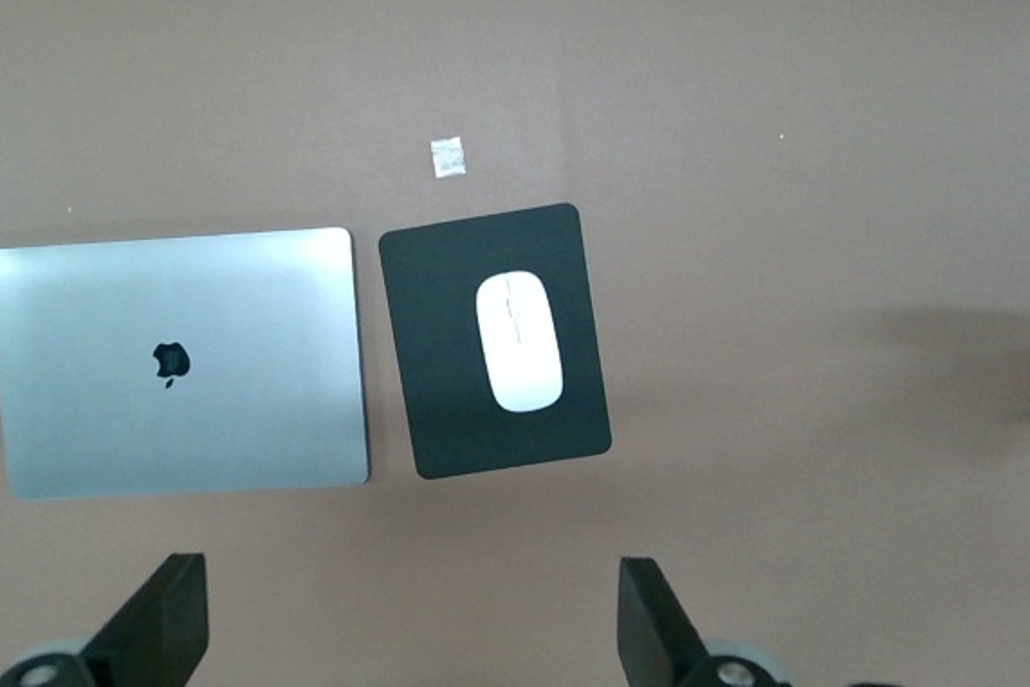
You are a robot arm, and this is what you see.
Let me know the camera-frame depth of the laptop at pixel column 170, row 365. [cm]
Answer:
Approximately 57.0 centimeters.
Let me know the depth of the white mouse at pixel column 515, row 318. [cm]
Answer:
Approximately 56.8 centimeters.
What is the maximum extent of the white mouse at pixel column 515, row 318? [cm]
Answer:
Approximately 11.5 centimeters.
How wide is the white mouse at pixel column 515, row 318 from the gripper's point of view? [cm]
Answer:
Approximately 5.8 centimeters.
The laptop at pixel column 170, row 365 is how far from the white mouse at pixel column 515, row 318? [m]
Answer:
Approximately 0.284 meters.
